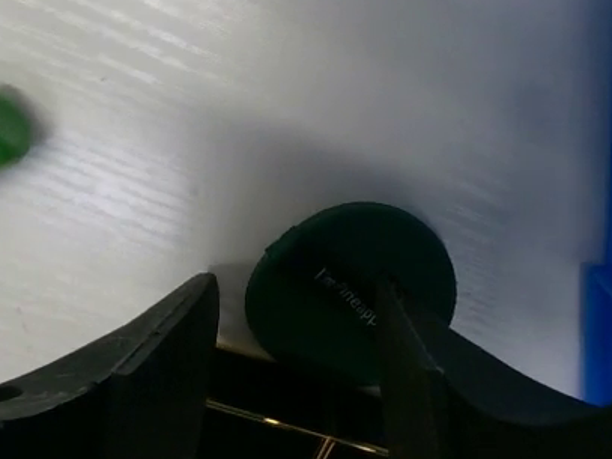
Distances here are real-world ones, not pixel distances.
As the crow flies, the spot at pixel (163, 47) to the spot at pixel (502, 29) is 7.2cm.
The distance of the spot at pixel (112, 262) from the spot at pixel (166, 325) is about 4.8cm.
The spot at pixel (163, 47) and the spot at pixel (112, 262) differ in depth, and the closer of them is the spot at pixel (163, 47).
Checking the spot at pixel (166, 325) against the spot at pixel (605, 151), the farther from the camera turns out to be the spot at pixel (605, 151).
Of the spot at pixel (250, 264) and the spot at pixel (406, 437), the one with the larger depth is the spot at pixel (250, 264).
From the viewpoint of this photo, the spot at pixel (502, 29) is 12.3cm away.
The estimated distance from the spot at pixel (406, 437) to the spot at pixel (605, 151) is 8.4cm.
